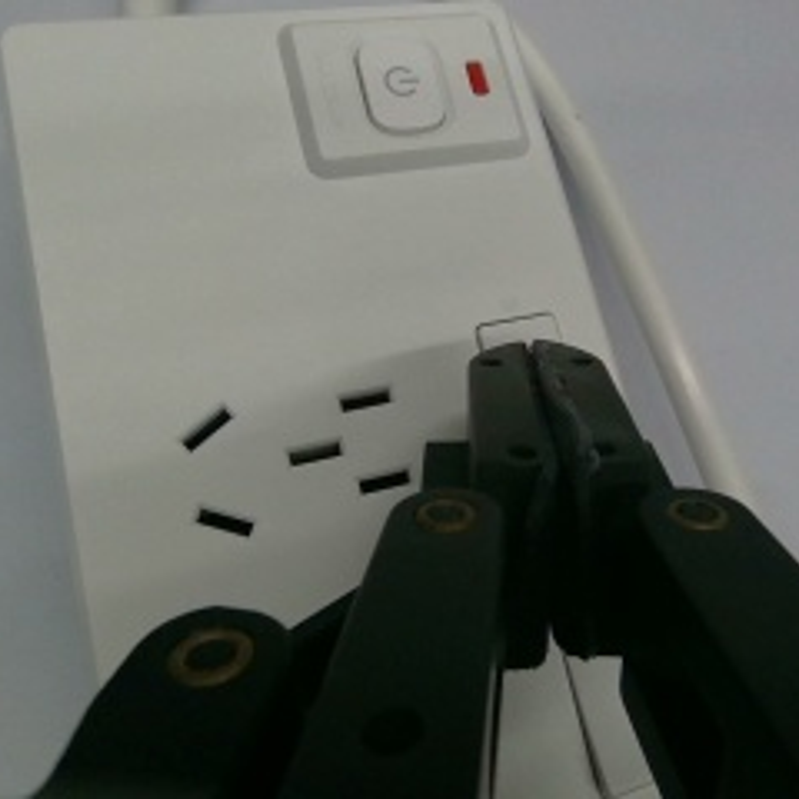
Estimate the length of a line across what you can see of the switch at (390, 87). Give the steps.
True size ≈ 1.3 cm
Opposite edges: (362, 93), (437, 78)
Apparent size = √((437 − 362)² + (93 − 78)²) = 76 px
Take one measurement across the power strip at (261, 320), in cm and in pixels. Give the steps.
True size ≈ 8.4 cm
Opposite edges: (47, 353), (583, 271)
Apparent size = √((583 − 47)² + (353 − 271)²) = 542 px
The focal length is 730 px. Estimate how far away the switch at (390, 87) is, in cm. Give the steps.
Depth = focal length × true size / apparent size = 730 × 1.3 / 76 = 12.5 cm
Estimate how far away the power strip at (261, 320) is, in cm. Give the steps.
Depth = focal length × true size / apparent size = 730 × 8.4 / 542 = 11.3 cm
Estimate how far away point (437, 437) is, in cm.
11.2
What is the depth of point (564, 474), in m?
0.083
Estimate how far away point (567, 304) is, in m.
0.123
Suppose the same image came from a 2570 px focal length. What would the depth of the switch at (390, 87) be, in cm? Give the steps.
Depth = focal length × true size / apparent size = 2570 × 1.3 / 76 = 44.0 cm
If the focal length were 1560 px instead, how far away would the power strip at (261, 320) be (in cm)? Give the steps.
Depth = focal length × true size / apparent size = 1560 × 8.4 / 542 = 24.2 cm
